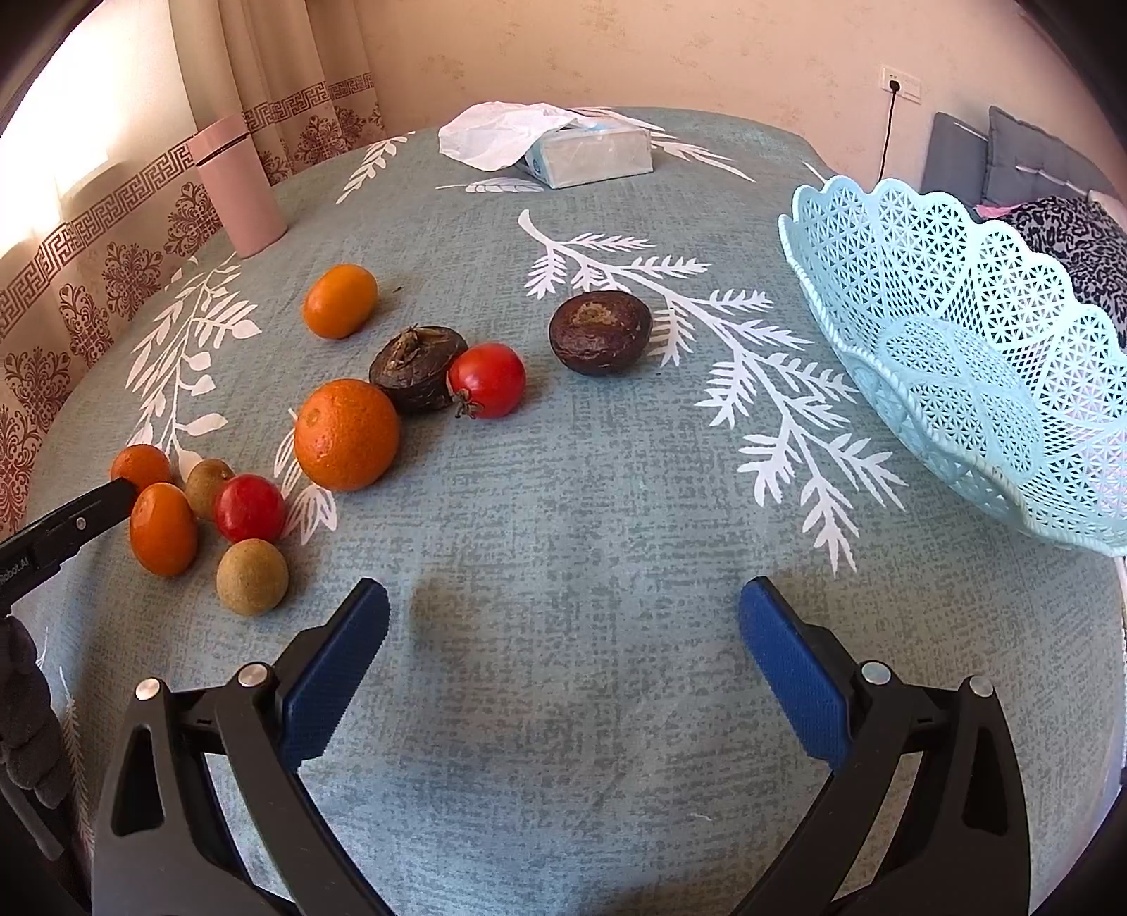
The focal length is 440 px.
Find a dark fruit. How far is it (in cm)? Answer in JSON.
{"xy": [601, 332], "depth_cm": 15.0}
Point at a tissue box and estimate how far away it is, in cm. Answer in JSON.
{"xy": [588, 152], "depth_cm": 26.6}
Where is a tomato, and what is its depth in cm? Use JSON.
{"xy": [487, 379], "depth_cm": 14.5}
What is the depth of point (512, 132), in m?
0.261
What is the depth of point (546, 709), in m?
0.098
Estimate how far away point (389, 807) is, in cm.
8.2
